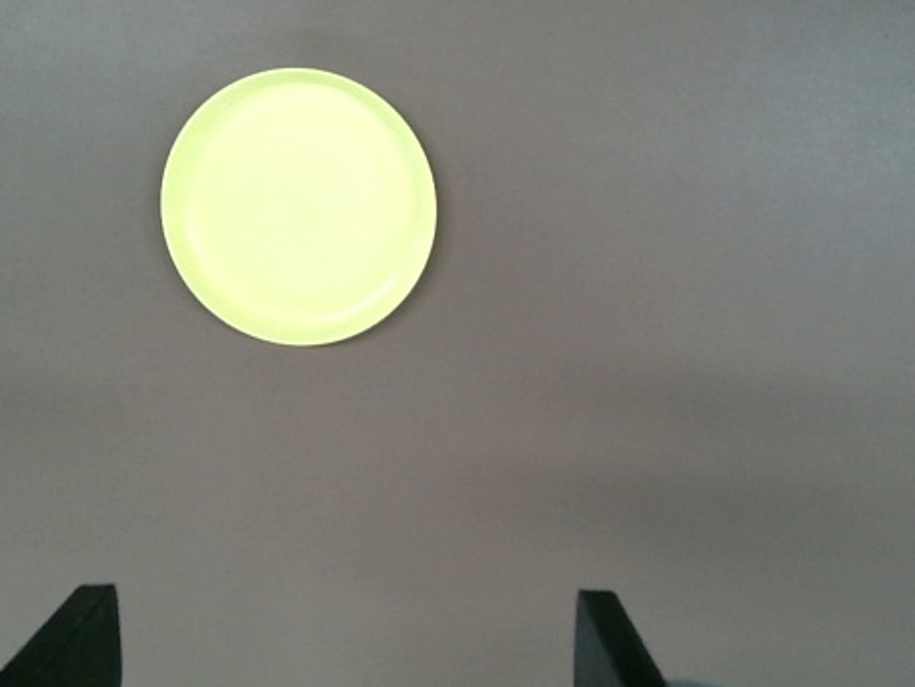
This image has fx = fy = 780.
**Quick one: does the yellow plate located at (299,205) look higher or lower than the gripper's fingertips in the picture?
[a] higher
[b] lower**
a

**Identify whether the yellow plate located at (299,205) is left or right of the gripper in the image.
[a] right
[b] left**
b

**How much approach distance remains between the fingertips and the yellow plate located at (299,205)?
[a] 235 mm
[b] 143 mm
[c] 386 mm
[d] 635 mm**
c

